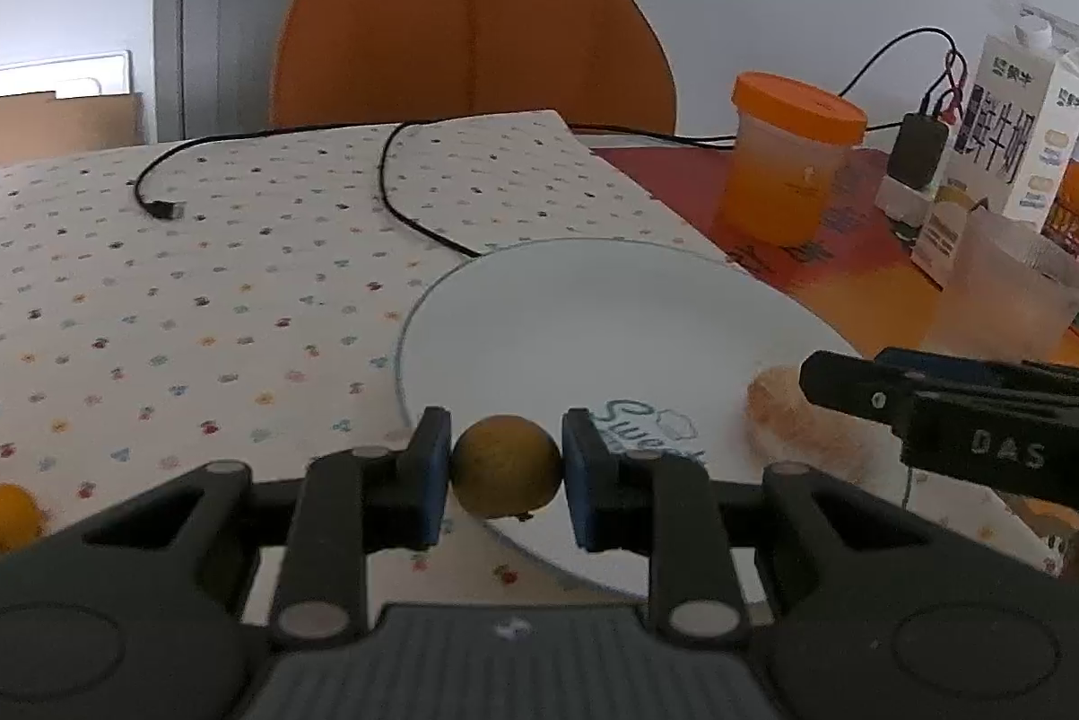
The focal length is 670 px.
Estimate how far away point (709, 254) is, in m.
0.413
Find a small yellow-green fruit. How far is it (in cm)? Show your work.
Pixel: (505, 466)
Endpoints: (502, 415), (509, 516)
Size in pixels = sqrt((509 - 502)**2 + (516 - 415)**2) = 101 px
True size ~ 2.1 cm
Distance from the camera = focal length * true size / size in pixels = 670 * 2.1 / 101 = 13.9 cm
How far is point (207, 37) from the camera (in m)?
1.436
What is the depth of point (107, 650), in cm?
4.8
